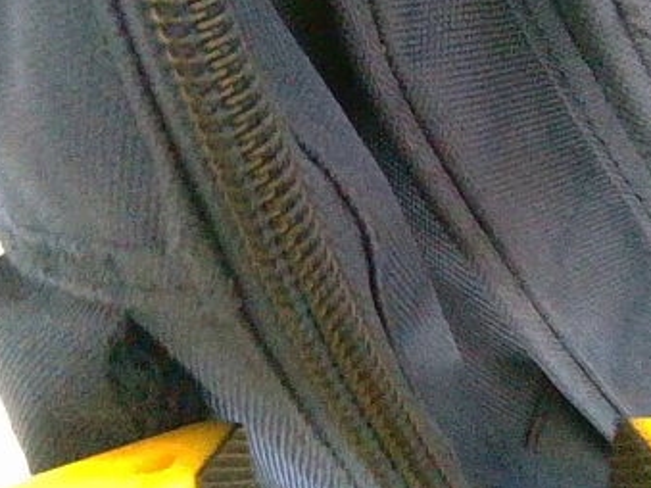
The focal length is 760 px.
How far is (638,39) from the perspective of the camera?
0.325 ft

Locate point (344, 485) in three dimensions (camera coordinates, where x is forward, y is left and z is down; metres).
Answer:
(0.094, -0.003, 0.029)

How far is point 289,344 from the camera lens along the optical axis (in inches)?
3.29

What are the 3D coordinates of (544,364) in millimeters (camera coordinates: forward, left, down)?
(124, -36, 20)

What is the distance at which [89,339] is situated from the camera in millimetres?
92

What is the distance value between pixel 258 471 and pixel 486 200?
5.0 centimetres

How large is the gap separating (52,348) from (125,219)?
2.2 centimetres

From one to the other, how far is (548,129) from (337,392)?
0.180 ft

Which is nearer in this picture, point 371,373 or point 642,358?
point 371,373

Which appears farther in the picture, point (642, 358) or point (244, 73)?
point (642, 358)

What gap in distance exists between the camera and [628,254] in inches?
4.95

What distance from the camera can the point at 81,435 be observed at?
9.7 centimetres

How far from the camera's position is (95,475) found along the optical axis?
81mm

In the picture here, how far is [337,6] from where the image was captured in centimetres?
9.8

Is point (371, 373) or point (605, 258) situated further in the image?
point (605, 258)

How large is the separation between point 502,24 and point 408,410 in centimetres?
5.6

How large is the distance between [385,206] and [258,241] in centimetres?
2.6

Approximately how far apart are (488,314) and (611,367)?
0.028 meters

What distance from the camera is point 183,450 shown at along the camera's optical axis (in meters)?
0.085

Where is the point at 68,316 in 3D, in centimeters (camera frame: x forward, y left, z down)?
(9.2, 2.9, 0.8)

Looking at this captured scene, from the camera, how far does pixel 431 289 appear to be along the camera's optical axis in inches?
4.36
